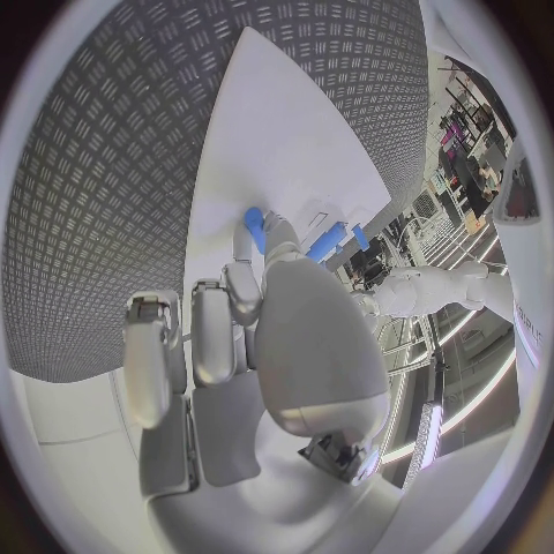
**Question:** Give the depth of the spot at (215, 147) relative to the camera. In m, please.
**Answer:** 0.066

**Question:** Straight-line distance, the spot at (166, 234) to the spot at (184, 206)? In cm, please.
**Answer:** 2.4

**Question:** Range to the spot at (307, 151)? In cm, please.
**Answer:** 9.5

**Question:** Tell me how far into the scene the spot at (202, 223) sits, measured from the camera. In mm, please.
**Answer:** 103

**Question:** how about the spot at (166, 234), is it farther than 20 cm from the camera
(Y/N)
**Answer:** N

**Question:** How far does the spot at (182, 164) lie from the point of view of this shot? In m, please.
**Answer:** 0.067

